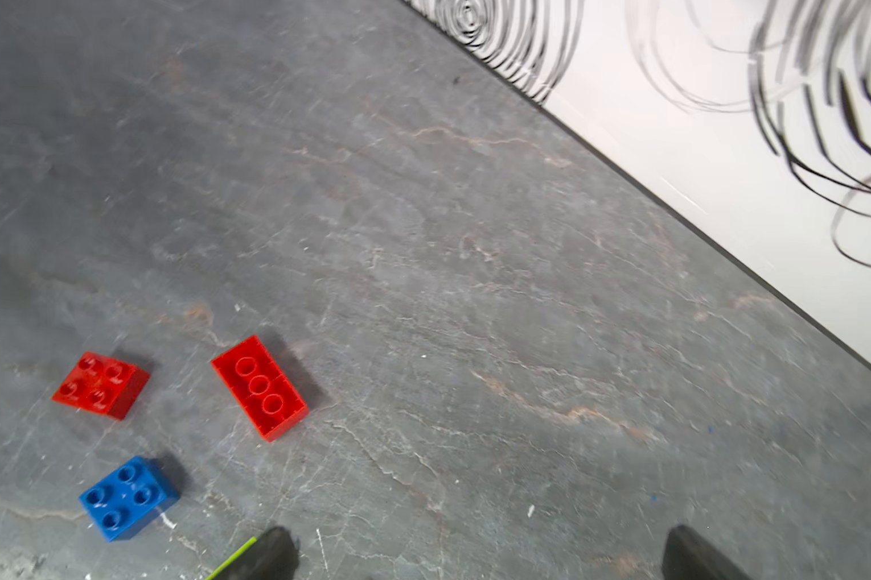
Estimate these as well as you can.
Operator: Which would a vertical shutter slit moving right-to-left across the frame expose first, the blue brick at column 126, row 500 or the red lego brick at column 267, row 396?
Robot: the red lego brick
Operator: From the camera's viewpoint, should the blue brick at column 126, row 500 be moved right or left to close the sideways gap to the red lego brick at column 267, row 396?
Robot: right
